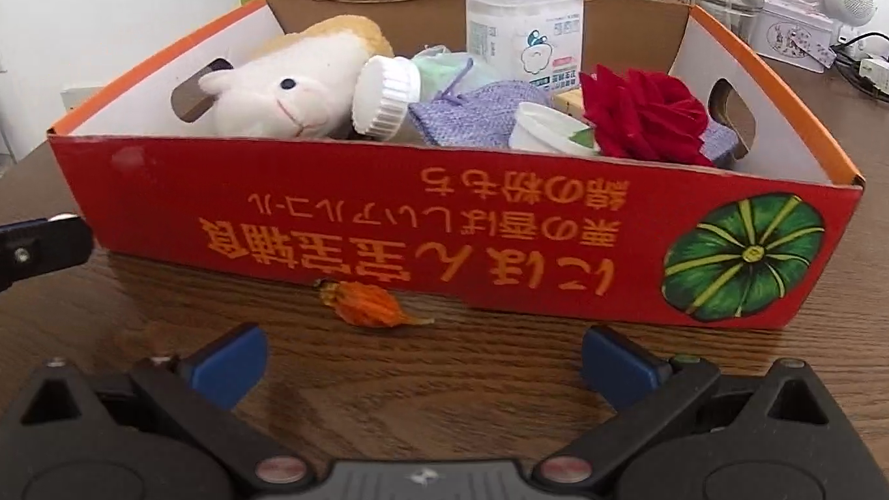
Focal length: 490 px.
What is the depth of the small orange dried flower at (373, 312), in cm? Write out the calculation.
True size ~ 1.5 cm
Endpoints: (371, 327), (378, 287)
Size in pixels = sqrt((378 - 371)**2 + (327 - 287)**2) = 41 px
Depth = focal length * true size / size in pixels = 490 * 1.5 / 41 = 17.9 cm
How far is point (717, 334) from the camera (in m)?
0.155
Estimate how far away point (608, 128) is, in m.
0.158
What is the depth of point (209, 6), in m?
0.727
